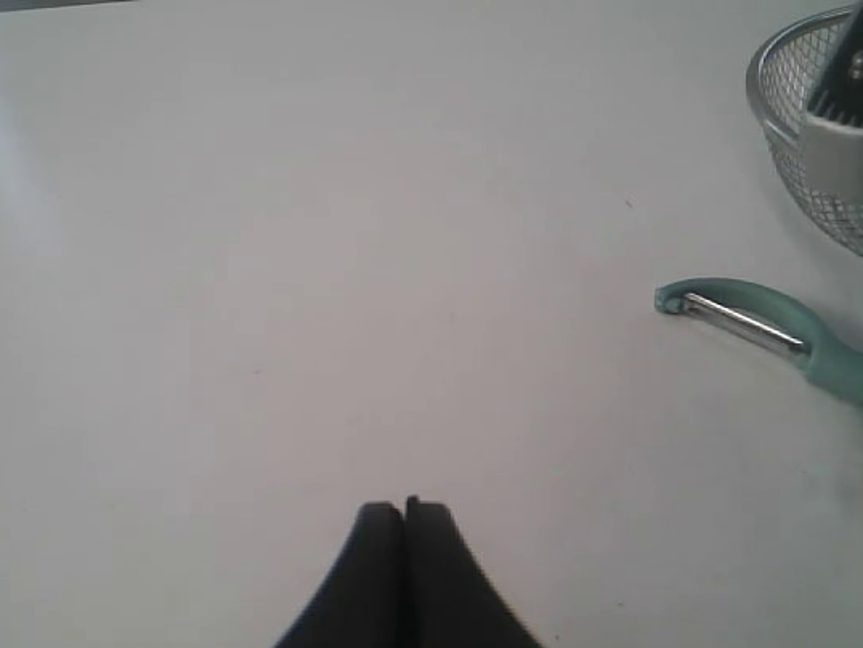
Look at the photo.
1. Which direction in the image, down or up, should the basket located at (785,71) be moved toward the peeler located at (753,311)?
down
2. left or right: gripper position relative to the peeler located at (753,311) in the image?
left
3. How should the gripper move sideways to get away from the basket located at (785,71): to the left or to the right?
left
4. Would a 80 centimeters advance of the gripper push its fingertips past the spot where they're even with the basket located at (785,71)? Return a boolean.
true
